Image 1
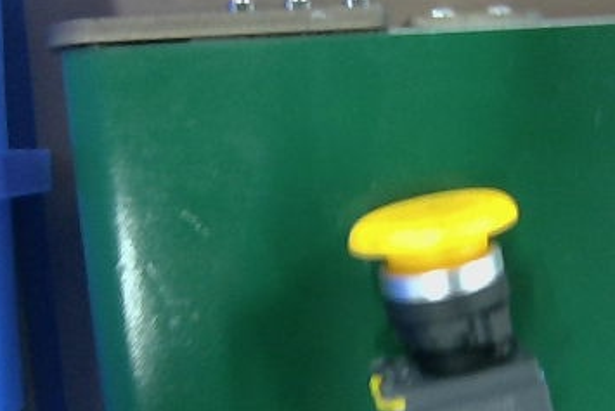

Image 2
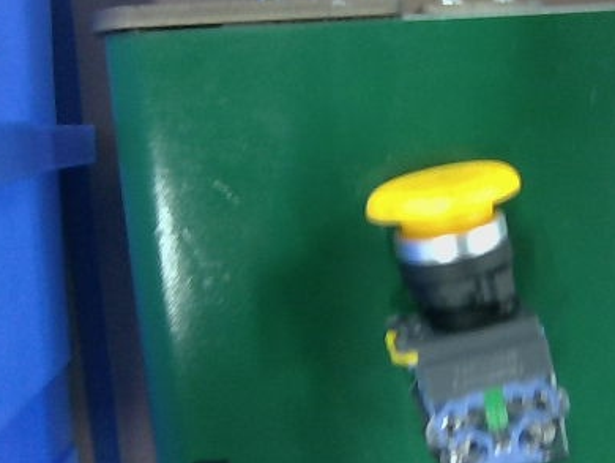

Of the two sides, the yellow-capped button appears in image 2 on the right.
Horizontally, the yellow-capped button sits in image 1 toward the right.
